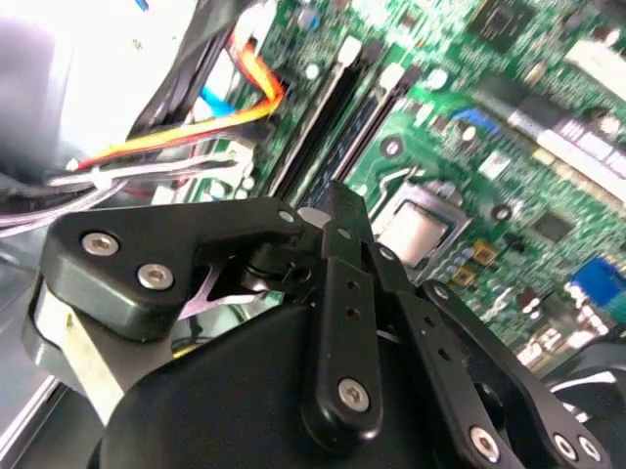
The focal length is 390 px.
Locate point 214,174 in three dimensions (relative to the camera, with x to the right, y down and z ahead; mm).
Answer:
(-44, -26, 175)

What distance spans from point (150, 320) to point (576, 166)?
13.7cm

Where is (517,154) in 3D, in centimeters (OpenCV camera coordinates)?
(10.7, -4.0, 20.0)

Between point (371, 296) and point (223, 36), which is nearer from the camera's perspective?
point (371, 296)

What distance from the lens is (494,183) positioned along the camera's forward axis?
209mm

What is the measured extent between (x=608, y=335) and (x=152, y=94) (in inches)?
9.22

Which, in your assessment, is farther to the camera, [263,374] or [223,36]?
[223,36]

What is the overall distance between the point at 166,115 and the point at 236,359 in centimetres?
11.4

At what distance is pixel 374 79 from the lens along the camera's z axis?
0.18 meters

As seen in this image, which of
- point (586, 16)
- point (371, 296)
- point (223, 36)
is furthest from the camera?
point (586, 16)

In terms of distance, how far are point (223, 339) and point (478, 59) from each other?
0.565 feet

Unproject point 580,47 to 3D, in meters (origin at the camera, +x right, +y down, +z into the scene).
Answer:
(0.117, -0.080, 0.167)

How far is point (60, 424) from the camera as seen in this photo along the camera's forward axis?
22.8 cm

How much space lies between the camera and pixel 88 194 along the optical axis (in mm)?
165

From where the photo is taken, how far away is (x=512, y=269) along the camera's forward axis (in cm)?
23.7

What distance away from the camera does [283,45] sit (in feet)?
0.58

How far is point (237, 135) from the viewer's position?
162 mm

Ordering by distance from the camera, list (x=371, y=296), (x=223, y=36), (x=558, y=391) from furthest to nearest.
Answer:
(x=558, y=391), (x=223, y=36), (x=371, y=296)

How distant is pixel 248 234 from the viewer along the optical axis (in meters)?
0.10

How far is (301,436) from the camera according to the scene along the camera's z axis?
6.2cm

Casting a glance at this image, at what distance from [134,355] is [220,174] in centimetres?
11.8

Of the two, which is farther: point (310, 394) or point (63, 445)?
point (63, 445)

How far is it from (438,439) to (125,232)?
74 millimetres
